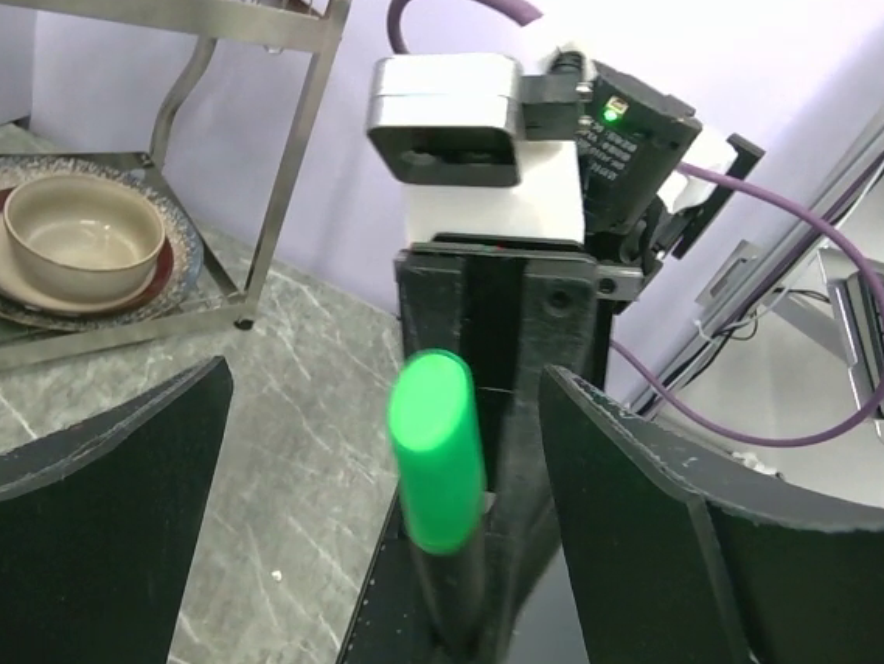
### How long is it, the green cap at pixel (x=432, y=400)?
The estimated length of the green cap at pixel (x=432, y=400) is 4.1 cm.

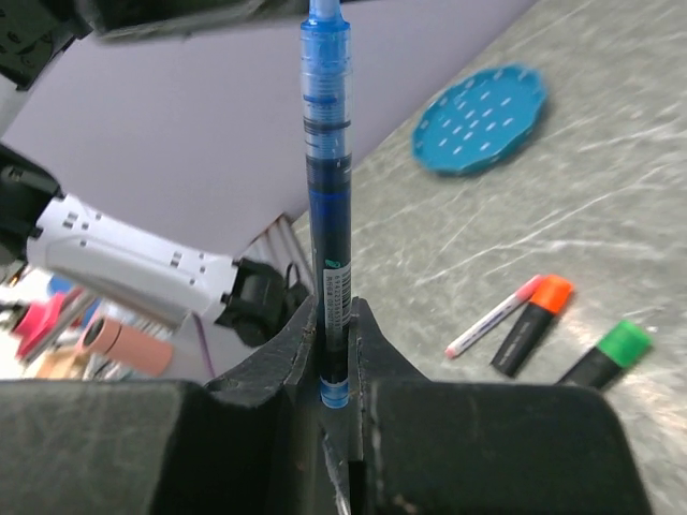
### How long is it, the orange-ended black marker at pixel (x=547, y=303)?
The estimated length of the orange-ended black marker at pixel (x=547, y=303) is 10.6 cm.

